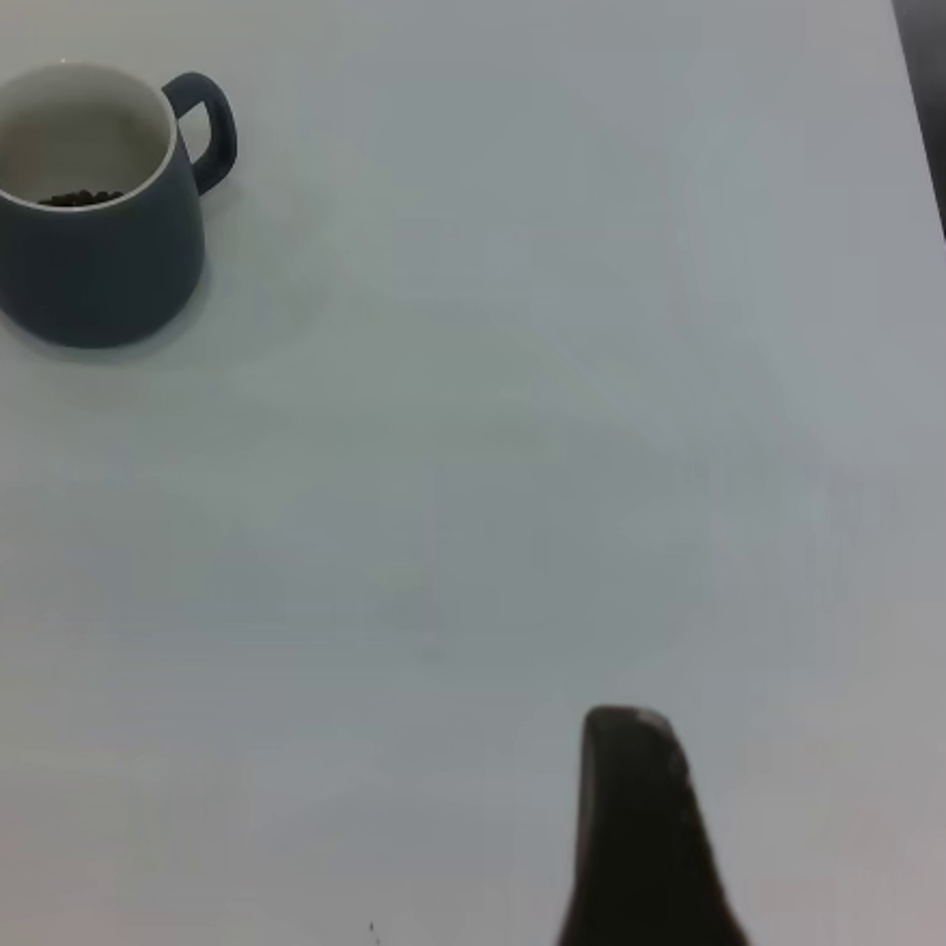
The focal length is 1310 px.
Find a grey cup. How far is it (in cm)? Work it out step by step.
Pixel: (87, 238)
Opposite edges: (82, 348), (106, 67)
Span in pixels = √((106 − 82)² + (348 − 67)²) = 282 px
Real span ≈ 11.0 cm
Depth = focal length × real span / span in pixels = 1310 × 11.0 / 282 = 51.1 cm
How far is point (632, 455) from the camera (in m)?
0.522
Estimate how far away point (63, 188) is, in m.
0.521
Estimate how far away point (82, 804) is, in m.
0.444
